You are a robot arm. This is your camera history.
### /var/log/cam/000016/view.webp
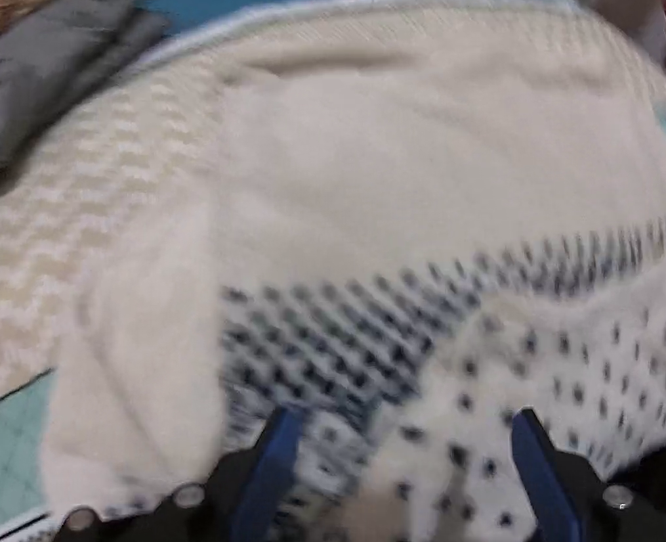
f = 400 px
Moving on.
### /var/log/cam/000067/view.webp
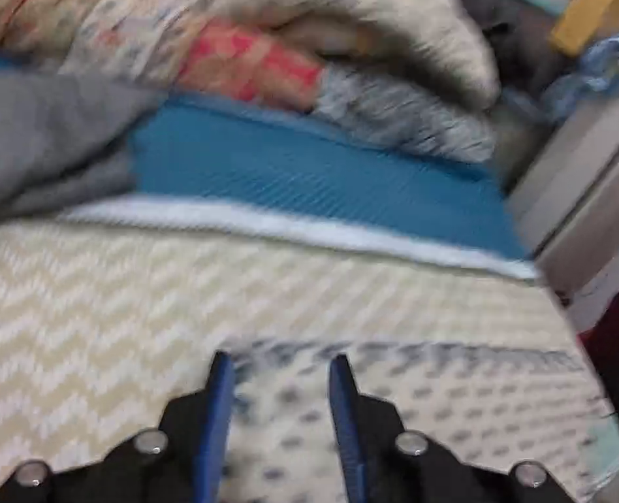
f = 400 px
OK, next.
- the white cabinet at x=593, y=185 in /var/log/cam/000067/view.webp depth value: 30.9 inches.
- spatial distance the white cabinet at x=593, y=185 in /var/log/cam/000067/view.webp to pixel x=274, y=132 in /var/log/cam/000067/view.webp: 29.3 inches.
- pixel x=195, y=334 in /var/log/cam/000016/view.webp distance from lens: 8.4 inches.
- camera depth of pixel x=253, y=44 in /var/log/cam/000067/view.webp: 24.3 inches.
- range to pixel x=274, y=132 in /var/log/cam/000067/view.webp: 26.3 inches.
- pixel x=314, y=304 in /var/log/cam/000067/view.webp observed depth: 15.3 inches.
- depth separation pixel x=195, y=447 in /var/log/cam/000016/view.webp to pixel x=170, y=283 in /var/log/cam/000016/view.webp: 1.9 inches.
